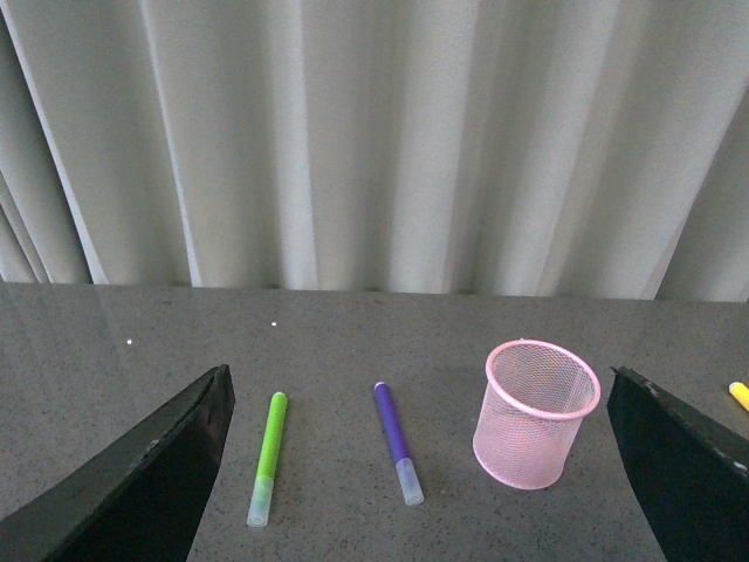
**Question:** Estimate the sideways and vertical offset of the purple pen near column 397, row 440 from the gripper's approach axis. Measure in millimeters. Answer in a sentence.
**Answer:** To center the purple pen near column 397, row 440 on the tool axis, the gripper moves 12 mm right and 260 mm down.

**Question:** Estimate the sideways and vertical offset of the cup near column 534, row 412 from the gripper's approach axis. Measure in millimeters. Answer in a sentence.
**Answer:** The in-plane displacement from the gripper axis to the cup near column 534, row 412 amounts to 109 mm right and 181 mm down.

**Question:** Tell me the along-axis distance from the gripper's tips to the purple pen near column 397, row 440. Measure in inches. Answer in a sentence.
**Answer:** The fingertips would come level with the purple pen near column 397, row 440 after a forward move of 8.6 in.

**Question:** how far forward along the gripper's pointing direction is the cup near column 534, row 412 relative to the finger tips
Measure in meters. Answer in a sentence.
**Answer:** In the gripper's forward direction, the gap from the tips to the cup near column 534, row 412 measures 0.173 m.

